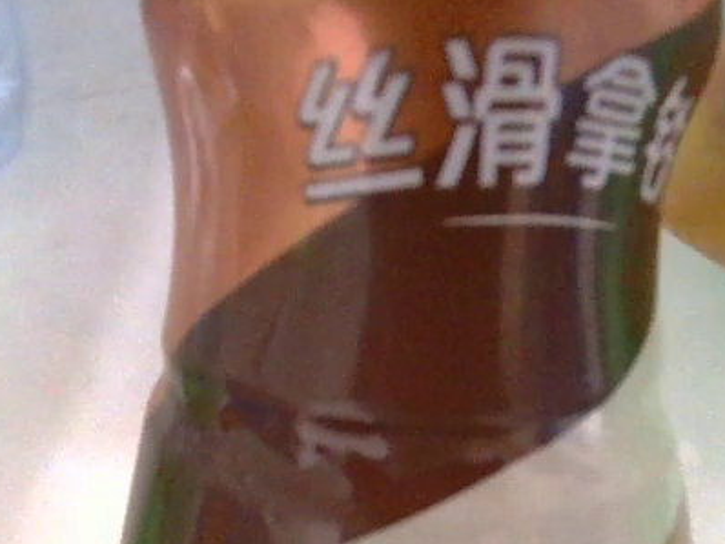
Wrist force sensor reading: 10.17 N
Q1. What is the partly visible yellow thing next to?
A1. The yellow thing is next to the bottle, on its right side.

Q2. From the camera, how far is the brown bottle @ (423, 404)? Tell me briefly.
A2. In this image, the depth of the brown bottle @ (423, 404) is roughly 0.061 m.

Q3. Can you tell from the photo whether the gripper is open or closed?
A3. No, the gripper's fingers can't be seen in the photo.

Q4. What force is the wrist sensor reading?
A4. The wrist force sensor reads 10.17 N.

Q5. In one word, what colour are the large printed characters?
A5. White

